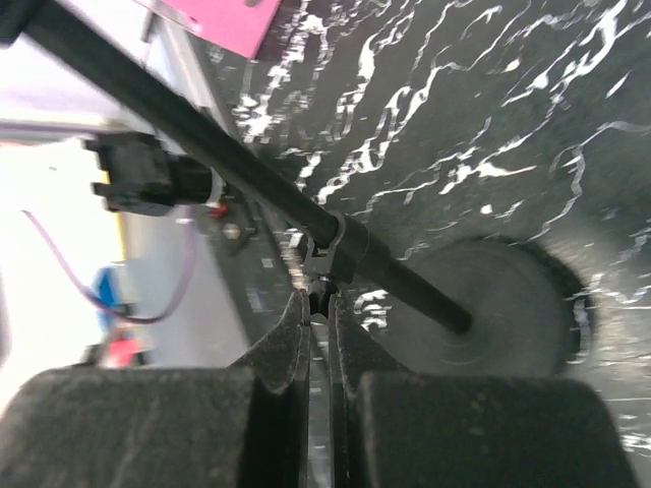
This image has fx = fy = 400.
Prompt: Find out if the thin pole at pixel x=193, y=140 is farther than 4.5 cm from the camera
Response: yes

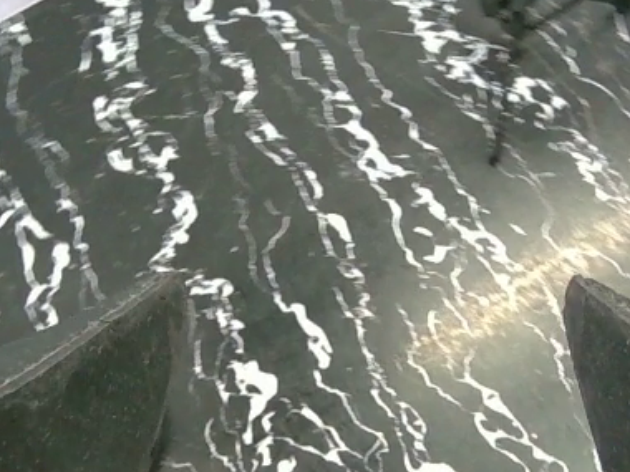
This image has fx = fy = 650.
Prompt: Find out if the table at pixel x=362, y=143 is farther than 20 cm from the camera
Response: yes

